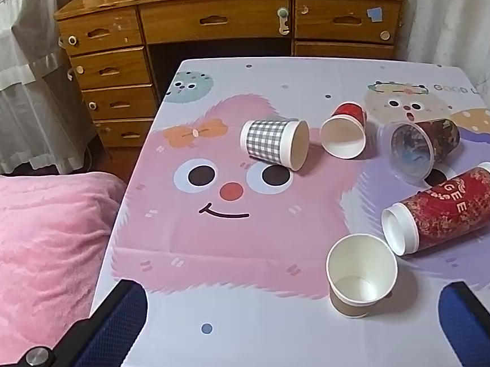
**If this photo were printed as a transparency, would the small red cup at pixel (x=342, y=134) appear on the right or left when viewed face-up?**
Right.

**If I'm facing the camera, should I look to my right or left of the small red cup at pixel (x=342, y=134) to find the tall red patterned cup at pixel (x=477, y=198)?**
Left.

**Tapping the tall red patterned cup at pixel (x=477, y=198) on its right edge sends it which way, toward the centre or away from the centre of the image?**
Toward the centre.

